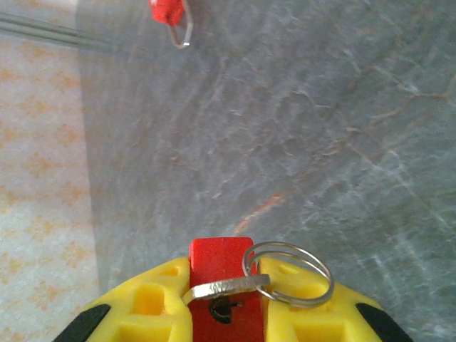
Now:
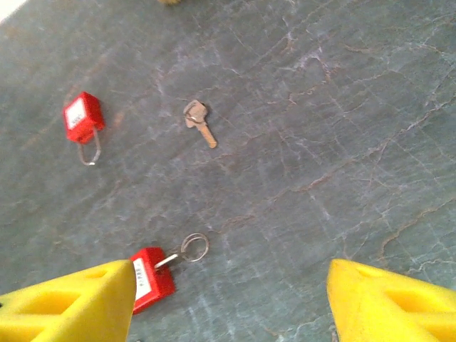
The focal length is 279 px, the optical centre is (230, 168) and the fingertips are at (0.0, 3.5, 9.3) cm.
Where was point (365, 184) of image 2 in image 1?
out of view
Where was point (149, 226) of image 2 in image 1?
[278, 116]
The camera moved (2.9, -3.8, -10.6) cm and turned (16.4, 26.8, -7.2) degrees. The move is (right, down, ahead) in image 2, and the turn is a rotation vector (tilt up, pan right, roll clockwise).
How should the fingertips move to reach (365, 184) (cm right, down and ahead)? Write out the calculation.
In image 1: out of view, so can't triangulate
Depth: about 17.8 cm
Right of the camera = (x - centre x) * depth / focal length = (365 - 230) * 17.8 / 279 = 8.6 cm
Down from the camera = (y - centre y) * depth / focal length = (184 - 168) * 17.8 / 279 = 1.0 cm
From the fingertips = (right, down, depth) - fingertips = (8.6, 1.0, 17.8) - (0.0, 3.5, 9.3) = (8.6, -2.5, 8.5) cm
If I closed now, would that point be between the fingertips? no
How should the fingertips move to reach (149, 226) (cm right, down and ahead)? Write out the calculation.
In image 1: (278, 116)
Lens distortion: small
Without the rotation = (278, 116) rotated by (-16.4, -26.8, 7.2) degrees = (145, 196)
Shift in y = 196 - 226 = -30 px
Pixels from centre = 196 - 168 = 28 px
Depth = (focal length * move down - pixels from centre * move ahead) / shift = (279 * (-3.8) - 28 * (-10.6)) / (-30) = (-1060.2 - (-296.8)) / (-30) = -763.4 / (-30) = 25.4 cm
Right of the camera = (x - centre x) * depth / focal length = (149 - 230) * 25.4 / 279 = -7.4 cm
Down from the camera = (y - centre y) * depth / focal length = (226 - 168) * 25.4 / 279 = 5.3 cm
From the fingertips = (right, down, depth) - fingertips = (-7.4, 5.3, 25.4) - (0.0, 3.5, 9.3) = (-7.4, 1.8, 16.1) cm
If I closed now, would that point be between the fingertips? no
